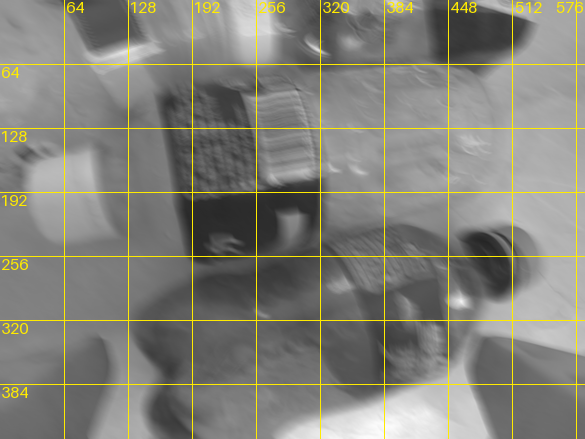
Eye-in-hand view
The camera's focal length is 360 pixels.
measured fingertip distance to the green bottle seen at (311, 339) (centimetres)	1.7
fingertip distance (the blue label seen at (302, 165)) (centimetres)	5.5
